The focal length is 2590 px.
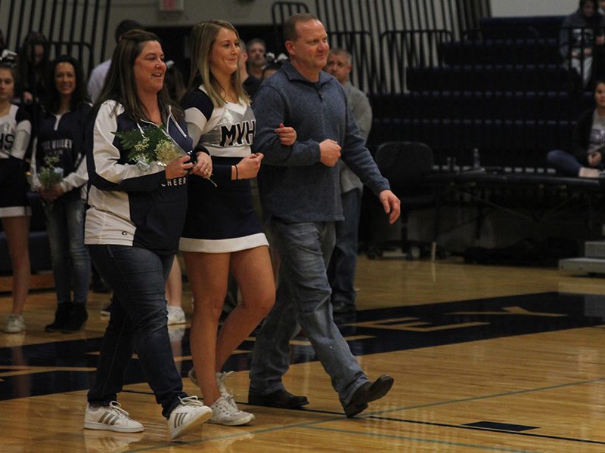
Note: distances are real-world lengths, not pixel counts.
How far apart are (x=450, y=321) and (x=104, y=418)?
6.58 metres

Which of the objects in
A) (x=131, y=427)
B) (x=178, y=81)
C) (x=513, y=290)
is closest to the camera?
(x=131, y=427)

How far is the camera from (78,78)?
1499 centimetres

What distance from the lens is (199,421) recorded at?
29.0ft

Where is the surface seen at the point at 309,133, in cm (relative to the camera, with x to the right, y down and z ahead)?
(3, -36, 995)

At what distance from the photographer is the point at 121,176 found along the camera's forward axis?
8937 millimetres

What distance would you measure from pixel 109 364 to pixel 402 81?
17.6 m

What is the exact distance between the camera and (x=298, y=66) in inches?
394

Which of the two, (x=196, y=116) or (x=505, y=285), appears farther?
(x=505, y=285)

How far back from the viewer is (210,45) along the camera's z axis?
31.5 ft

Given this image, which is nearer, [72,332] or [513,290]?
[72,332]

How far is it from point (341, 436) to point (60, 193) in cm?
591

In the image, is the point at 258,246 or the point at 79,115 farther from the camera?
the point at 79,115

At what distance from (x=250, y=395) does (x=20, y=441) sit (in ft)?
5.18

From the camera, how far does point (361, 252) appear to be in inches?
1026

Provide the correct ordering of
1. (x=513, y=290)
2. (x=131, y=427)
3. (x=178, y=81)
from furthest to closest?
(x=513, y=290)
(x=178, y=81)
(x=131, y=427)

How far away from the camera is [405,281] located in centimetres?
2058

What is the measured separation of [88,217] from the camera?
9194 millimetres

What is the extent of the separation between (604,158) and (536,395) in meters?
11.8

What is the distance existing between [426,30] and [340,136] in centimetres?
1678

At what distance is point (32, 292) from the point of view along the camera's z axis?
63.9 ft

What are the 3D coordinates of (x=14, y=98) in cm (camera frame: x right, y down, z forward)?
(-233, -104, 2101)

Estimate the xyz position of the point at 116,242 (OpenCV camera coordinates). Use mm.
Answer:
(-645, 56, 8968)
